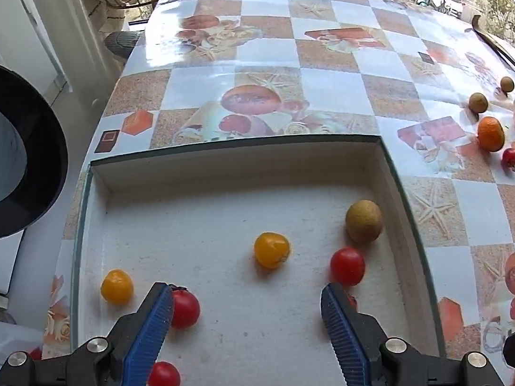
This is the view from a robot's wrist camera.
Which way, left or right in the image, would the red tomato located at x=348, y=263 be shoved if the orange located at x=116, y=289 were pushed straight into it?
right
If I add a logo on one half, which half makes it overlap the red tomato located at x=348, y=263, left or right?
right
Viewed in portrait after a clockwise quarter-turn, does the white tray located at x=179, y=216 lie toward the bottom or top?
top
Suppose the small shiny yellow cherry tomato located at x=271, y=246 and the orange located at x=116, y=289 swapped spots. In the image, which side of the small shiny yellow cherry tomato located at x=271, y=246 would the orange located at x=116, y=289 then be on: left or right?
right
